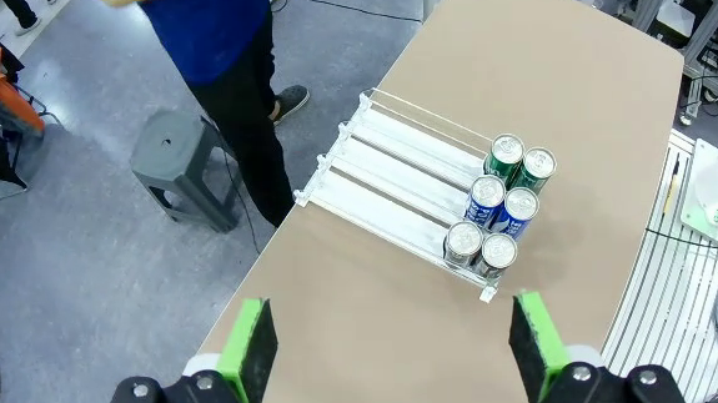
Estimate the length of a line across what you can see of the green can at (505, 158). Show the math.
Physical size ~ 5.0 cm
Opposite edges: (489, 152), (519, 164)
Size in pixels = sqrt((519 - 489)**2 + (164 - 152)**2) = 32 px
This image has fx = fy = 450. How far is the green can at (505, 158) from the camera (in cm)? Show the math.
Distance from the camera = focal length * physical size / size in pixels = 450 * 5.0 / 32 = 70.3 cm
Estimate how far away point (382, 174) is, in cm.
81.0
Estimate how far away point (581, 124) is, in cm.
85.0
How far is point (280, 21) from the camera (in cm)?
215.3
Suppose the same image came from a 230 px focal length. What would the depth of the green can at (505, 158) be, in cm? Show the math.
Distance from the camera = focal length * physical size / size in pixels = 230 * 5.0 / 32 = 35.9 cm
